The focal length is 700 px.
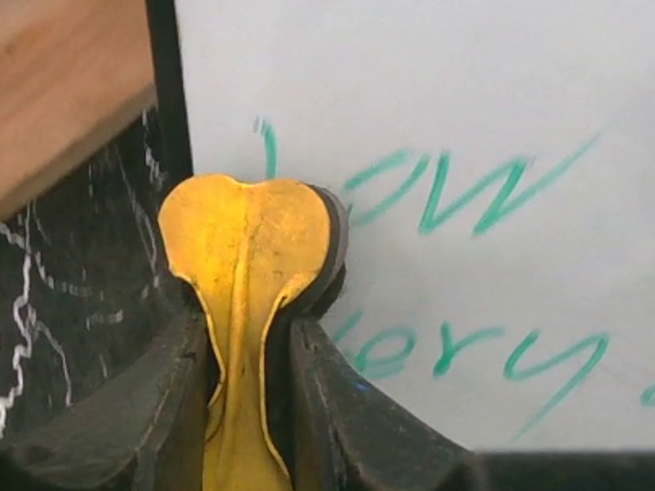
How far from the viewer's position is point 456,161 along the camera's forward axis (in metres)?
0.138

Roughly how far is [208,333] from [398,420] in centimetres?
4.9

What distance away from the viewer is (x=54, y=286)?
0.245m

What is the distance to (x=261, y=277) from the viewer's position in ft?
0.412

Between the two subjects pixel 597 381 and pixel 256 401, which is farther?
pixel 597 381

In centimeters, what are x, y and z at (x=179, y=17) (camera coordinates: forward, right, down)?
(12.9, -2.8, -4.3)

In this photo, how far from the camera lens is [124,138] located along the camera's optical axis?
0.269 m

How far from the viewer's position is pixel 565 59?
0.126 metres

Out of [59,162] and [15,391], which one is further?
[59,162]

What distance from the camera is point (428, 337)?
0.161m

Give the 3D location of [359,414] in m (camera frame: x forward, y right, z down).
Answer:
(0.090, 0.004, 0.021)

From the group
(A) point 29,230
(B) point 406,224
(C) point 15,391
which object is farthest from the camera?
(A) point 29,230

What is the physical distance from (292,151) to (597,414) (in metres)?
0.094

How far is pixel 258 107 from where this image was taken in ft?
0.448

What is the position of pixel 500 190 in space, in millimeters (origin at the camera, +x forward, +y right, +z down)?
(140, 33, -11)

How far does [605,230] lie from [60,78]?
21.3 centimetres

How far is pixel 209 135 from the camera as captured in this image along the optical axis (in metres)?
0.141

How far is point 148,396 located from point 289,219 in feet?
0.146

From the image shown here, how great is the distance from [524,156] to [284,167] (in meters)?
0.046

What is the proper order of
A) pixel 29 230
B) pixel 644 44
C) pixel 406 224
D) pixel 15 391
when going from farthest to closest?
1. pixel 29 230
2. pixel 15 391
3. pixel 406 224
4. pixel 644 44

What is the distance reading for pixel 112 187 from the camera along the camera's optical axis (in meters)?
0.260

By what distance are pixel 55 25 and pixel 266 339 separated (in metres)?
0.213

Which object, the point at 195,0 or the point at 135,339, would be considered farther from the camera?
the point at 135,339
